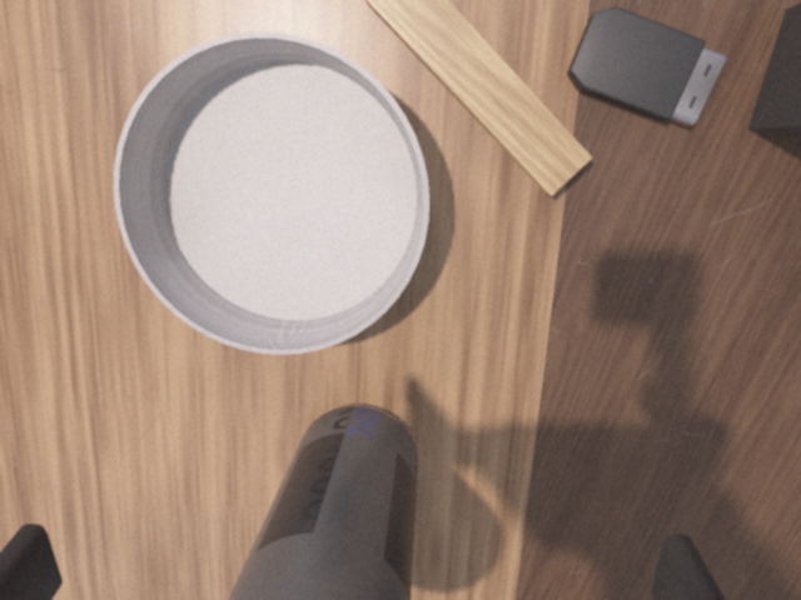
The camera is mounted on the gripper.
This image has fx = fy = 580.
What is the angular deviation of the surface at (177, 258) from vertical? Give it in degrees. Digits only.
10

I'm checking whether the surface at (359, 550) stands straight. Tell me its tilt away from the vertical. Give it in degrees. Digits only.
0

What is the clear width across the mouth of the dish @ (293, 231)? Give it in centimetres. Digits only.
11

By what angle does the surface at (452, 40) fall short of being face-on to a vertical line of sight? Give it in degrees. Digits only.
0

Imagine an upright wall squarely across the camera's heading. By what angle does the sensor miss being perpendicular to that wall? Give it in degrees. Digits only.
15

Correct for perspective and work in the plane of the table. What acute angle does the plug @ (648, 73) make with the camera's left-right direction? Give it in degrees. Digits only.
20

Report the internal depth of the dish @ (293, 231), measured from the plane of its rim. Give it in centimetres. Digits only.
3

